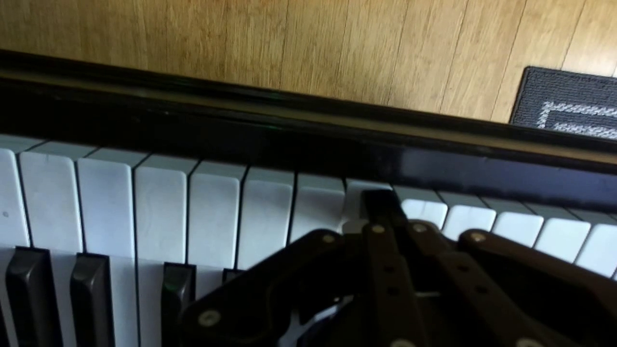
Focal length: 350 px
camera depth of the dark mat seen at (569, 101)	82.0 cm
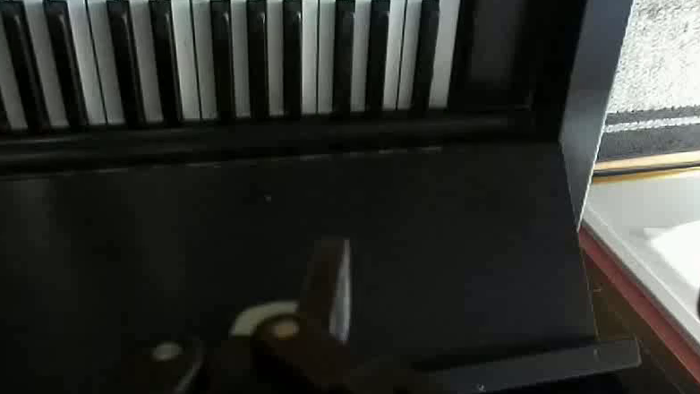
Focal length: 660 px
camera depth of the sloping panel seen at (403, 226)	51.5 cm
